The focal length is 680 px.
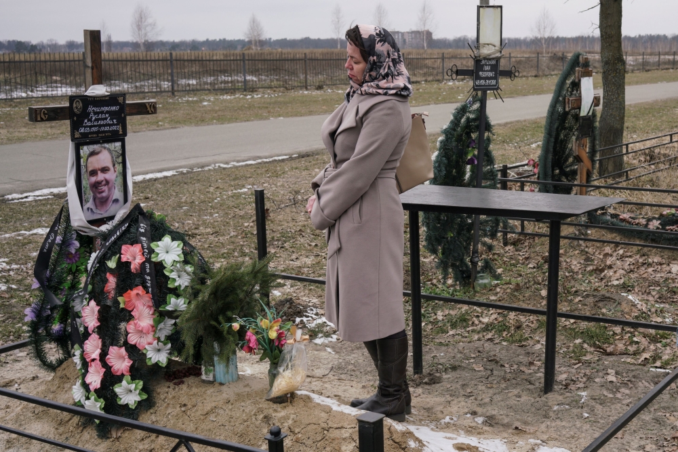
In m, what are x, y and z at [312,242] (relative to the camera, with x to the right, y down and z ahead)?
(-0.28, 0.18, 7.36)

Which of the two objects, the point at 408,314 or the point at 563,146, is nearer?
the point at 408,314

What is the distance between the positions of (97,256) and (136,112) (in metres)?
1.07

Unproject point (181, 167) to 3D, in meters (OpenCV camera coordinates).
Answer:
(-2.58, -0.95, 11.15)

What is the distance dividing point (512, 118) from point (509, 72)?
1159 centimetres

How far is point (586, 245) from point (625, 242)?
87 cm

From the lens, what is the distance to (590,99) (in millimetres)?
6605

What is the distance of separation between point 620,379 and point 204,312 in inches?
102

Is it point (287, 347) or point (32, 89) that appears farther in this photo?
point (32, 89)

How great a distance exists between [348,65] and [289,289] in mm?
3266

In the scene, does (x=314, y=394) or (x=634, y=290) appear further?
(x=634, y=290)

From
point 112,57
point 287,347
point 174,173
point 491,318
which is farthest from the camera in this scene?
point 112,57

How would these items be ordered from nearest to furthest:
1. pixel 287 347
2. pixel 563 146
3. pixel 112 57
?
1. pixel 287 347
2. pixel 563 146
3. pixel 112 57

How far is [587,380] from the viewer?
4207mm

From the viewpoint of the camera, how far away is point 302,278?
464 cm

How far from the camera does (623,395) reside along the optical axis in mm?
3979

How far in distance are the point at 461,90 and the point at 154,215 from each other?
22796mm

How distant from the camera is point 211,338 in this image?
3352 mm

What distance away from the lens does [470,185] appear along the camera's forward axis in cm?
610

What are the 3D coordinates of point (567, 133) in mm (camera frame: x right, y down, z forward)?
(2337, -949, 6961)

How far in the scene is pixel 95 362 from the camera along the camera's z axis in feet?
11.1

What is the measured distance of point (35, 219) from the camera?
26.0 ft

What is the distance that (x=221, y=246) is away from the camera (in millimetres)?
7039
